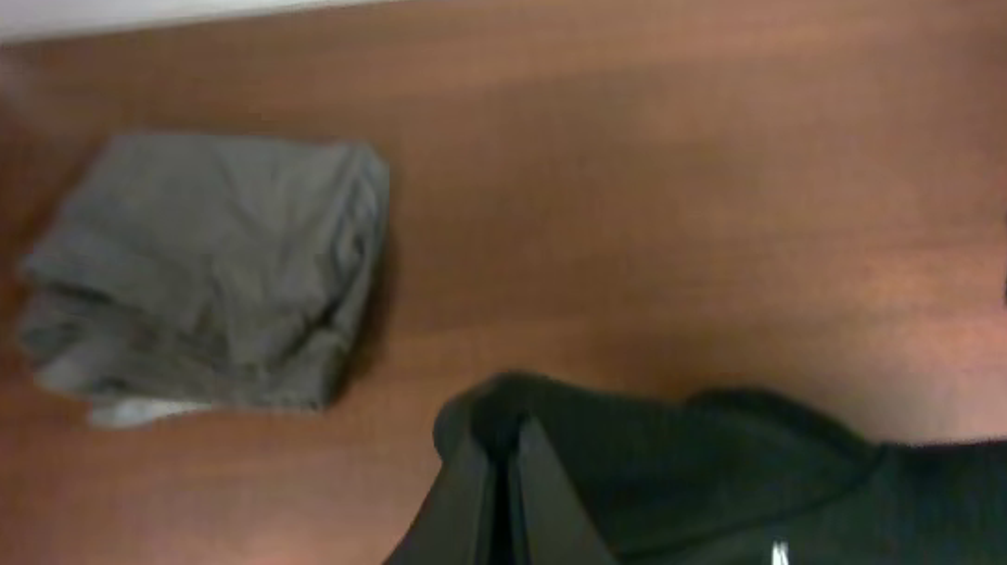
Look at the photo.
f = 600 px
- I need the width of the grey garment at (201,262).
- The grey garment at (201,262) measures 11.0 inches across.
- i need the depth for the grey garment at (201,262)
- The z-distance from the camera to the grey garment at (201,262) is 21.3 inches.
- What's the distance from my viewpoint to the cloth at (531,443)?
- From the viewpoint of this photo, the cloth at (531,443) is 3.1 inches away.
